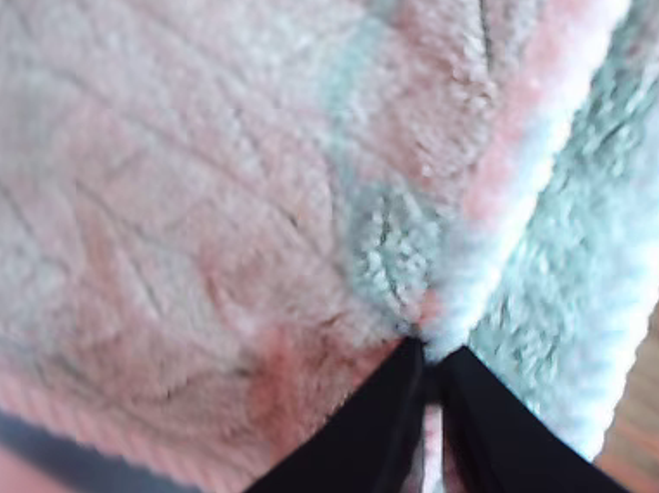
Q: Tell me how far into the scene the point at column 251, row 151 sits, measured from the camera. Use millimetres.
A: 144 millimetres
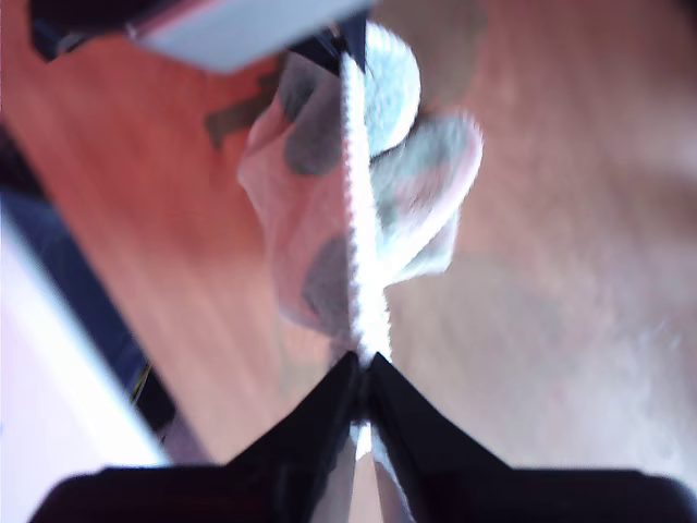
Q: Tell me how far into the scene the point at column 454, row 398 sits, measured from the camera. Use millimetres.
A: 348 millimetres
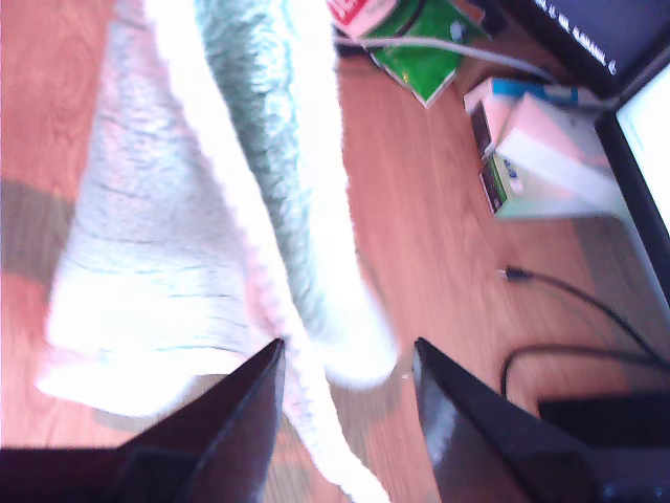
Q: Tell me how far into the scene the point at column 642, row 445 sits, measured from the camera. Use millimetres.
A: 351 millimetres
